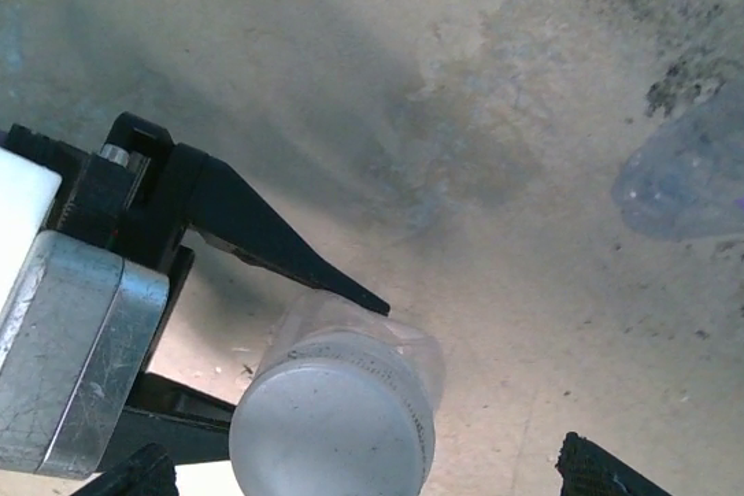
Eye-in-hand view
Give me the side offset to the nearly plain bottle at pixel (717, 170), measured from the fingertips. (in centimeters) -> right 12.7
How far does the camera sit from the nearly plain bottle at pixel (717, 170)? (in centimeters) Digits only. -> 19.3
Gripper vs the nearly plain bottle at pixel (717, 170) in the camera picture: move up or move down to point straight at it? -> up
